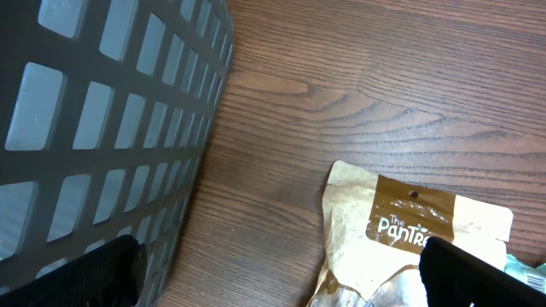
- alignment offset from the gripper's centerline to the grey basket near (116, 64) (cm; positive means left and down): [6.3, -5.6]
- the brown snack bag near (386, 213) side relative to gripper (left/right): right
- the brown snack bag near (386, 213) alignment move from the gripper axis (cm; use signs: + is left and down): [-9.9, 8.1]
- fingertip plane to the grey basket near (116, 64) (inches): 1.8
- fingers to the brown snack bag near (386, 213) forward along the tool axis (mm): 124
